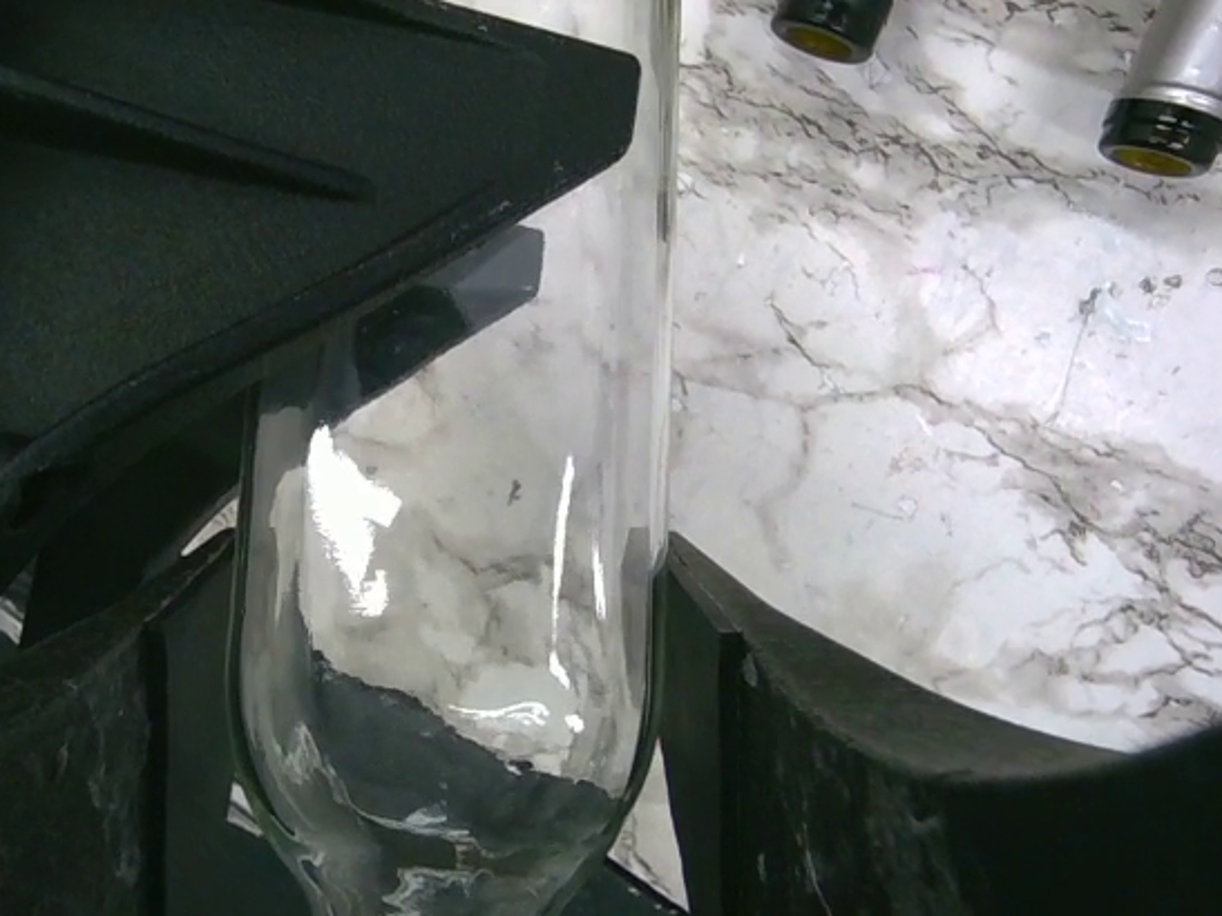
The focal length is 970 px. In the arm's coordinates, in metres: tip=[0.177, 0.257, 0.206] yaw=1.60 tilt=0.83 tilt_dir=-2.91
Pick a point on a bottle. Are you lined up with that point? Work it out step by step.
Bottle: at (452, 523)
Going straight down, the gripper lands at: (453, 551)
Error right in the picture: about 0.007 m
Error up in the picture: about 0.009 m
Picture right, in the arm's axes = (cos(yaw), sin(yaw)) = (cos(1.60), sin(1.60)) = (-0.029, 1.000)
Picture up, in the arm's axes = (-sin(yaw), cos(yaw)) = (-1.000, -0.029)
Move = error right * picture right + error up * picture up = 0.007 * (-0.029, 1.000) + 0.009 * (-1.000, -0.029) = (-0.009, 0.007) m
New position = tip + move = (0.177, 0.257) + (-0.009, 0.007) = (0.168, 0.264) m
Length of the move = sqrt((-0.009)^2 + 0.007^2) = 0.011 m
Lined up (within 0.02 m)? 0.011 < 0.02, so yes
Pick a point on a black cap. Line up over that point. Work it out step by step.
Black cap: at (1162, 141)
Going straight down, the gripper lands at: (453, 551)
Error right in the picture: about 0.152 m
Error up in the picture: about 0.084 m
Picture right, in the arm's axes = (cos(yaw), sin(yaw)) = (cos(1.60), sin(1.60)) = (-0.029, 1.000)
Picture up, in the arm's axes = (-sin(yaw), cos(yaw)) = (-1.000, -0.029)
Move = error right * picture right + error up * picture up = 0.152 * (-0.029, 1.000) + 0.084 * (-1.000, -0.029) = (-0.088, 0.150) m
New position = tip + move = (0.177, 0.257) + (-0.088, 0.150) = (0.089, 0.407) m
Length of the move = sqrt((-0.088)^2 + 0.150^2) = 0.174 m
Lined up before moving (within 0.02 m)? 0.174 >= 0.02, so no
